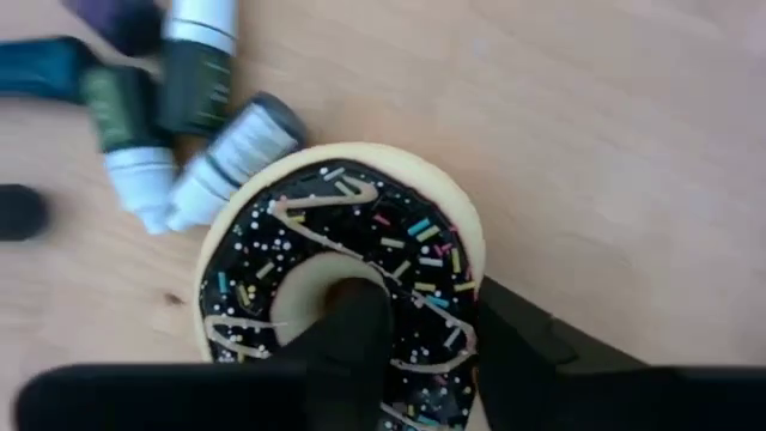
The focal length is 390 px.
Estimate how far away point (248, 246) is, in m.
0.086
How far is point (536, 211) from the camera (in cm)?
10.8
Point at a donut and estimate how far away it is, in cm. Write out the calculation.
Pixel: (352, 211)
Opposite edges: (195, 274), (476, 293)
Apparent span = sqrt((476 - 195)^2 + (293 - 274)^2) = 282 px
True span ≈ 6.4 cm
Distance from the camera = focal length * true span / apparent span = 390 * 6.4 / 282 = 8.9 cm
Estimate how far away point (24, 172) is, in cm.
13.4
